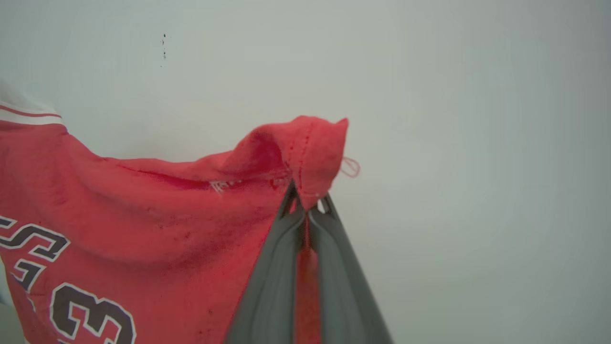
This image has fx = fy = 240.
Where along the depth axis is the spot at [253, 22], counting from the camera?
35.4cm.
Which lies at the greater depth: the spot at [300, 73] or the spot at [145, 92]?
The spot at [145, 92].
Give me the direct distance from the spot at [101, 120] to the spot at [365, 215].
49.6cm.
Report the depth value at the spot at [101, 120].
41.8cm.
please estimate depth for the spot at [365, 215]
33.1cm.
